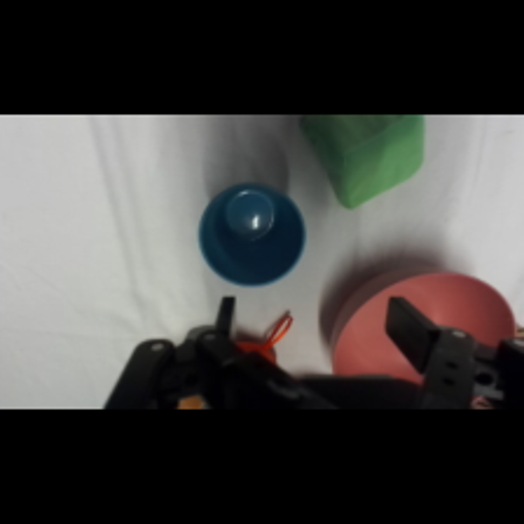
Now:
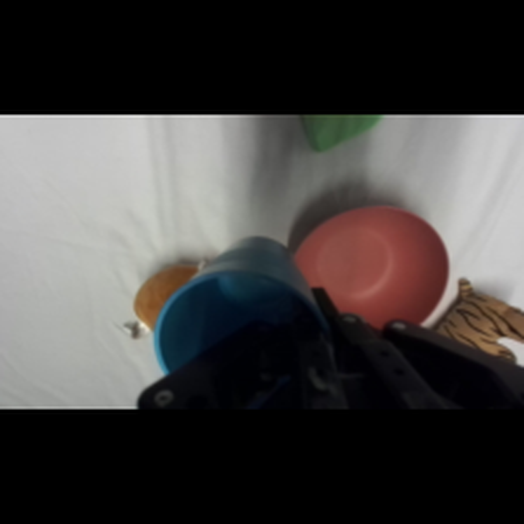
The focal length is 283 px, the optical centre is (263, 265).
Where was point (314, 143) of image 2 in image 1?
[347, 202]
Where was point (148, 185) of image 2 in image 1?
[152, 262]
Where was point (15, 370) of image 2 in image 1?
out of view
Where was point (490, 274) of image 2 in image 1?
out of view
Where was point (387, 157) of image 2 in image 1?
[426, 207]
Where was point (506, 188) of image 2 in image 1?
out of view
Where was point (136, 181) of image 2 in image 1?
[138, 258]
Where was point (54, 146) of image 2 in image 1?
[36, 229]
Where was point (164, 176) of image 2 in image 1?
[171, 250]
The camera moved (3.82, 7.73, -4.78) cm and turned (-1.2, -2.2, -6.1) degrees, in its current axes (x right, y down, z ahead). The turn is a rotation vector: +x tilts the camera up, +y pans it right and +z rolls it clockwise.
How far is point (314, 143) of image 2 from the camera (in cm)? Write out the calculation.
Same point in image 1: (347, 202)
Lens distortion: small
Without the rotation = (347, 202) rotated by (1.2, 2.2, 6.1) degrees = (366, 205)
Parallax in y = 205 - 143 = 62 px
Pixels from centre = 205 - 265 = -60 px
Depth = (focal length * move down - pixels from centre * move ahead) / parallax = (283 * 7.73 - (-60) * (-4.78)) / 62 = (2187.59 - 286.8) / 62 = 1900.79 / 62 = 30.7 cm
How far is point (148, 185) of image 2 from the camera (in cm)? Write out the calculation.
Same point in image 1: (152, 262)
Lens distortion: small
Without the rotation = (152, 262) rotated by (1.2, 2.2, 6.1) degrees = (165, 245)
Parallax in y = 245 - 185 = 60 px
Pixels from centre = 245 - 265 = -20 px
Depth = (focal length * move down - pixels from centre * move ahead) / parallax = (283 * 7.73 - (-20) * (-4.78)) / 60 = (2187.59 - 95.6) / 60 = 2091.99 / 60 = 34.9 cm
